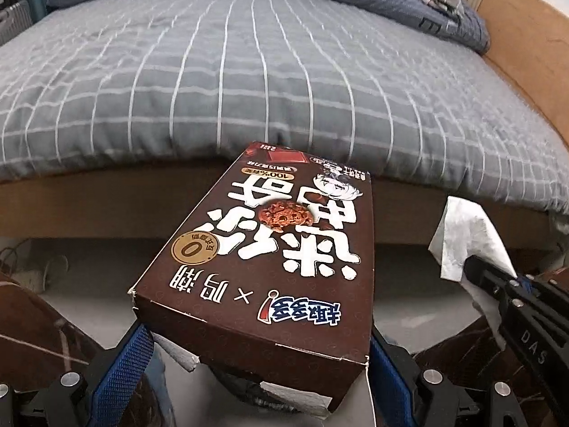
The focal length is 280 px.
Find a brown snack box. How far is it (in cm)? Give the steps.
Position in the image: (266, 266)
Edges: (173, 233), (373, 296)
Apparent size = √((373 - 173)² + (296 - 233)²) = 210 px
Physical size ≈ 8.9 cm
Distance from the camera = focal length · physical size / apparent size = 280 · 8.9 / 210 = 11.9 cm
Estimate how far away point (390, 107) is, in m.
0.274
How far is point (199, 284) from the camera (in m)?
0.102
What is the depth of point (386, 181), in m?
0.342
